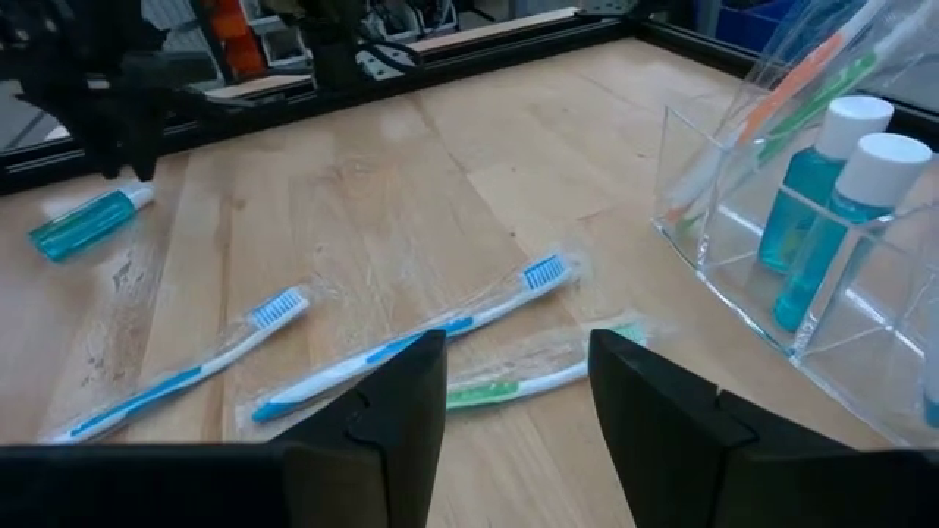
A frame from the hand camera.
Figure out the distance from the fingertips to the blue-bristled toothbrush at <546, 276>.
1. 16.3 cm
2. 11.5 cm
1. 16.3 cm
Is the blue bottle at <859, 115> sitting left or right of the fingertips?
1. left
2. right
2. right
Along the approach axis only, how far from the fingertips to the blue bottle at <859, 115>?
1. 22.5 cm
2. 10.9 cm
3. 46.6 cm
2. 10.9 cm
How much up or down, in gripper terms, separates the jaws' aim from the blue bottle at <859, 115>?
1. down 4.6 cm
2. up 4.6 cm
2. up 4.6 cm
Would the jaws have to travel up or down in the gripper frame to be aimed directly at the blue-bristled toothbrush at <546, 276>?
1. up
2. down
2. down
